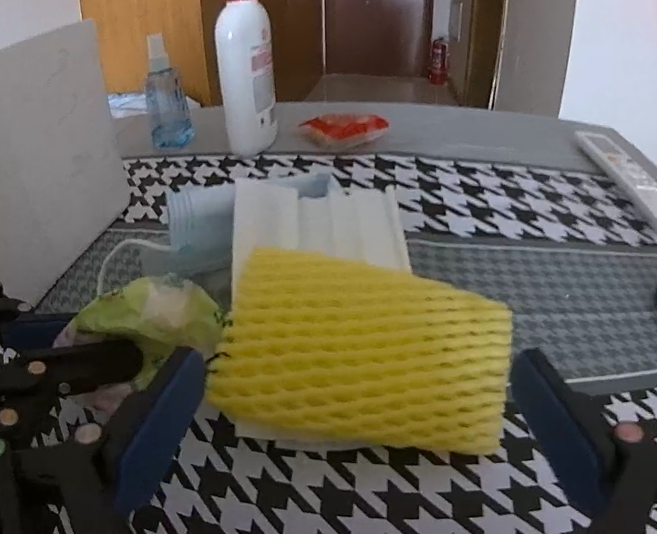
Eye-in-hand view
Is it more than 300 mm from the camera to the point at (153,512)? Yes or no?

No.

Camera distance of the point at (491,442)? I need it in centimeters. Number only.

12.8

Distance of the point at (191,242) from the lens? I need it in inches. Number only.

6.9

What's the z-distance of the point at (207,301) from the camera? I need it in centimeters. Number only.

15.1

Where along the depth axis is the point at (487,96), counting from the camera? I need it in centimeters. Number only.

240.0

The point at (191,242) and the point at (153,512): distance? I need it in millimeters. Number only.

123

